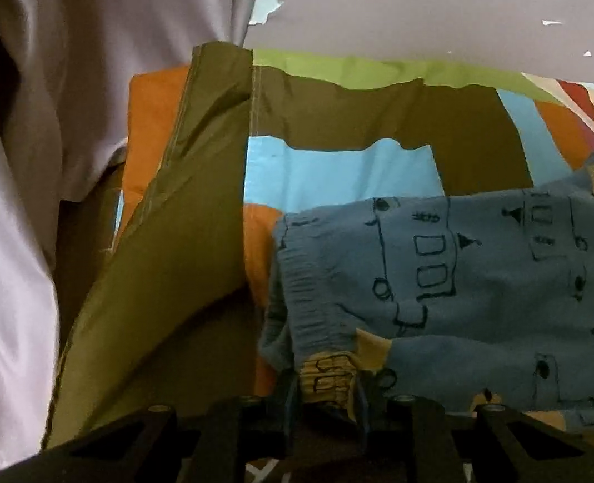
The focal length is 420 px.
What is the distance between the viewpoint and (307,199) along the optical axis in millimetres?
256

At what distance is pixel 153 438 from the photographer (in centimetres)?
7.7

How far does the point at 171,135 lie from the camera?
0.29 metres

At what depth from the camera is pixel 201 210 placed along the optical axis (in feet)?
0.78

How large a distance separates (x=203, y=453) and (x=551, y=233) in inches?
8.68

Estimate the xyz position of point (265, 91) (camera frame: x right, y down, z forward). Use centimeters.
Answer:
(-2.4, -11.1, 29.2)

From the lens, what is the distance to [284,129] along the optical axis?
28.5 centimetres

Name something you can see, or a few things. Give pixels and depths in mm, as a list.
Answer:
- bed (354,69): 320 mm

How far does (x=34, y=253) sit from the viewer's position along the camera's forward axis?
181mm

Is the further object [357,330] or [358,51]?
[358,51]

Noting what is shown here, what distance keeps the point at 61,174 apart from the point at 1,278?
5.14 inches

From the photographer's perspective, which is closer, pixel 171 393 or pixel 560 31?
pixel 171 393

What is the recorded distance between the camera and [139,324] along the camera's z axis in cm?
19.1

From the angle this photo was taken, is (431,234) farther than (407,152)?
No

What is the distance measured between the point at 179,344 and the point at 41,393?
0.08 m

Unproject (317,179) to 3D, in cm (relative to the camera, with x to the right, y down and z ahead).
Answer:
(1.3, -4.0, 26.6)

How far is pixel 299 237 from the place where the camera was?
20.6 centimetres

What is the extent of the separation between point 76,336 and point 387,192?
0.20 meters
